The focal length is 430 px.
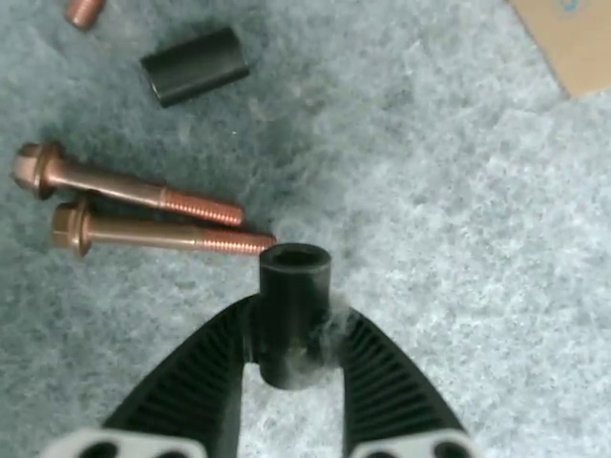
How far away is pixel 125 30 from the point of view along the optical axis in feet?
0.507

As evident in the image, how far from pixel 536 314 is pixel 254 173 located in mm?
132

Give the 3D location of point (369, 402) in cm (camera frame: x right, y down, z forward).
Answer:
(1.1, 3.6, 9.0)

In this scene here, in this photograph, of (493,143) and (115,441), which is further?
(493,143)

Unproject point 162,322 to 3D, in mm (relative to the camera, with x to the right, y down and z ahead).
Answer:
(-56, 34, 158)

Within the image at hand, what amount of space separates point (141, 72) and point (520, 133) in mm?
152

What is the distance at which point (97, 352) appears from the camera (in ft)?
0.504

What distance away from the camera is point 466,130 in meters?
0.177

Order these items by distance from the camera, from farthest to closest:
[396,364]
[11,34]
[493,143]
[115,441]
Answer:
1. [493,143]
2. [11,34]
3. [396,364]
4. [115,441]

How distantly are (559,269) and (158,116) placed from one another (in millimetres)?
175

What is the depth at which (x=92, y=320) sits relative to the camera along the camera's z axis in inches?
6.04

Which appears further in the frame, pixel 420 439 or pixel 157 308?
pixel 157 308

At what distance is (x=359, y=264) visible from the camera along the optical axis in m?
0.170

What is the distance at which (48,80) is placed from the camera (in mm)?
150

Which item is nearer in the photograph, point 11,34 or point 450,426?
point 450,426

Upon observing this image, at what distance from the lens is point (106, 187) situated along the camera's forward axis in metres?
0.144

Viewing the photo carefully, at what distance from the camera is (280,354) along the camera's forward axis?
10.6cm

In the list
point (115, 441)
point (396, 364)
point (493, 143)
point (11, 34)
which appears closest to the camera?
point (115, 441)

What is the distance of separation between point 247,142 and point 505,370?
0.142 meters

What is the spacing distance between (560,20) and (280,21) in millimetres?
109

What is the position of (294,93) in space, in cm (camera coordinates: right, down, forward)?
(-0.8, -5.2, 16.6)

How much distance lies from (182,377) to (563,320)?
0.166m

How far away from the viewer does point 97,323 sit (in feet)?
0.504
